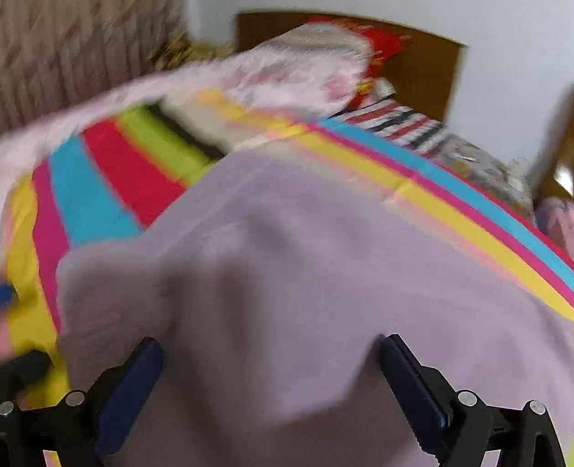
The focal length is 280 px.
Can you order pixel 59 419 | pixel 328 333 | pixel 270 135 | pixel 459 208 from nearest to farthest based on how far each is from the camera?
pixel 59 419, pixel 328 333, pixel 459 208, pixel 270 135

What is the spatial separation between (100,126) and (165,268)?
0.394m

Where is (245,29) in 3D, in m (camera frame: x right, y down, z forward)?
(-0.264, -1.444, 1.592)

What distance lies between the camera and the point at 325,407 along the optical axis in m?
0.095

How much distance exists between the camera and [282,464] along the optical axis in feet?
0.260

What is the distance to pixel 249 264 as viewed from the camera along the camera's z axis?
0.132 metres

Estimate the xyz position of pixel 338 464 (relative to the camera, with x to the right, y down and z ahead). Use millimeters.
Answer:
(21, 86, 79)

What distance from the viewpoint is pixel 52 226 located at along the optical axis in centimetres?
22.6

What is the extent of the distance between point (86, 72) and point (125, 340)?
2009 millimetres

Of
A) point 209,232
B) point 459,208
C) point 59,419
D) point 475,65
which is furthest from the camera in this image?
point 475,65

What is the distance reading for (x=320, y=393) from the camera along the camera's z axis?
9.8cm

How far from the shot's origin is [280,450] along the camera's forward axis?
0.274ft

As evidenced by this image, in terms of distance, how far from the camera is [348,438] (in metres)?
0.087

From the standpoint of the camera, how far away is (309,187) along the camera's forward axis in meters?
0.182

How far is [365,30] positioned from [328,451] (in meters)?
1.516

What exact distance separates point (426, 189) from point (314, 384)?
304 millimetres

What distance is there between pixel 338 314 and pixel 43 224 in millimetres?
316

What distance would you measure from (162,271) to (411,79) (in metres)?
1.503

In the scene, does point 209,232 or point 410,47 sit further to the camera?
point 410,47

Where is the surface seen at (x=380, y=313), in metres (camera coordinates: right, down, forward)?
(0.044, 0.036, 0.124)

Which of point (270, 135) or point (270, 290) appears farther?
point (270, 135)

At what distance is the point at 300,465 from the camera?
79 mm

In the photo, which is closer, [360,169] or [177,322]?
[177,322]
